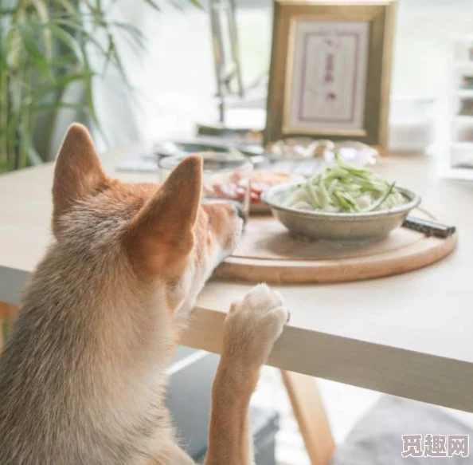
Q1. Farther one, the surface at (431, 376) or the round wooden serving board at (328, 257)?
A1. the round wooden serving board at (328, 257)

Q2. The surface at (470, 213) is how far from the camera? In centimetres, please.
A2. It's about 135.0 cm away.

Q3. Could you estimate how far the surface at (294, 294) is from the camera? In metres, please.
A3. Around 1.080 m.

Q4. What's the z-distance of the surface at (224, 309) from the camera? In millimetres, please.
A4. It's 1041 mm away.

